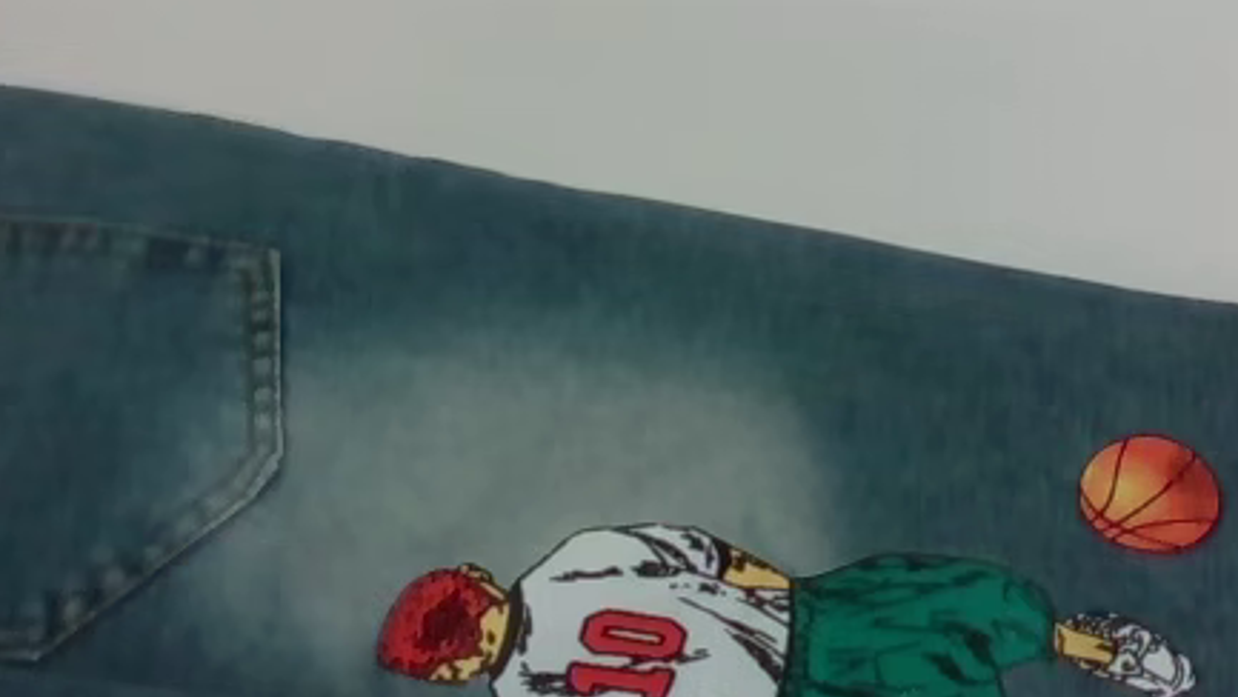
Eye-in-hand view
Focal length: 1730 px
Prompt: To swap the cartoon player near (x=656, y=661) and the back pocket near (x=12, y=409), which way should someone at the camera slide the back pocket near (x=12, y=409), left or right?
Response: right

Prompt: If this photo were cut into a left photo and a right photo, which one, left or right, would the orange ball near (x=1150, y=501) mostly fit into?
Response: right

Prompt: Would choosing the orange ball near (x=1150, y=501) be an error if the request was for whichever of the orange ball near (x=1150, y=501) and the back pocket near (x=12, y=409) is further left in the image?
Response: yes

